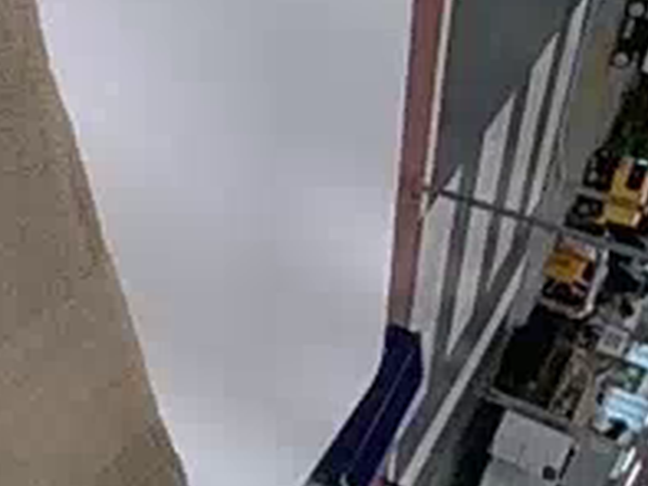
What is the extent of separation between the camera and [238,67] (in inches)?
15.95

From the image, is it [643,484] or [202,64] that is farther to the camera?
[643,484]

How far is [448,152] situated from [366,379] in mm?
3253

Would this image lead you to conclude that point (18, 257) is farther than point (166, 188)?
No

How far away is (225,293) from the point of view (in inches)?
19.03

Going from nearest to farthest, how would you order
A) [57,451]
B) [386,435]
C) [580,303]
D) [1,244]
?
[1,244]
[57,451]
[386,435]
[580,303]

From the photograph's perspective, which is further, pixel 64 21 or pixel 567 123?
pixel 567 123

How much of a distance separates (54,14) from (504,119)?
4.757 m

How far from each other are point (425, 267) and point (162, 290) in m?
3.977

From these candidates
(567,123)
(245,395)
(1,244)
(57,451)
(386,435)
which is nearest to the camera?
(1,244)

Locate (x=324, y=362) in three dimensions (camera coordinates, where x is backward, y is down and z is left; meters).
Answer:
(-0.721, 0.118, 0.003)

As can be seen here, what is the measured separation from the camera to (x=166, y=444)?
0.441 meters

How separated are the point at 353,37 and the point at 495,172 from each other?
466.0cm

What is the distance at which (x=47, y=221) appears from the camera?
291 millimetres

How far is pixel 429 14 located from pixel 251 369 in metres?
2.808

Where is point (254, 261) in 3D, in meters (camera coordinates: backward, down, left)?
(-0.507, 0.013, 0.050)

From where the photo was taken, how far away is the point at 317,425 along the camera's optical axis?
77.0 cm

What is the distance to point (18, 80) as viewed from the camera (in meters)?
0.253

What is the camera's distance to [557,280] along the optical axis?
8.853m

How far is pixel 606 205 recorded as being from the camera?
876.3 cm

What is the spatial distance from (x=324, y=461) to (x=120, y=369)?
76.85 inches

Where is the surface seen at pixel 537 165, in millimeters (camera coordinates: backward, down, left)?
(-6347, -654, -1735)

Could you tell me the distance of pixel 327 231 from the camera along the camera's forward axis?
612 millimetres
